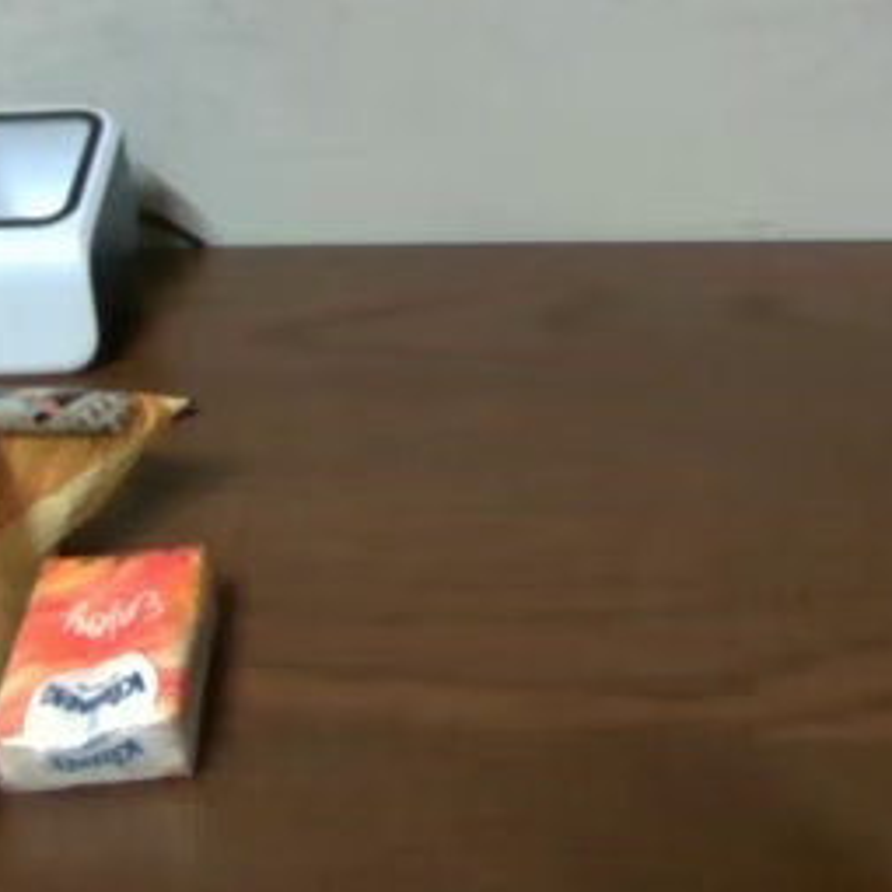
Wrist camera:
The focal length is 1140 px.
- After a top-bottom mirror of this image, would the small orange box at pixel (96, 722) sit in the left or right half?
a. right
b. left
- b
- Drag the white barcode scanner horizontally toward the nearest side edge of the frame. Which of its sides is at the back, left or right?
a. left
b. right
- b
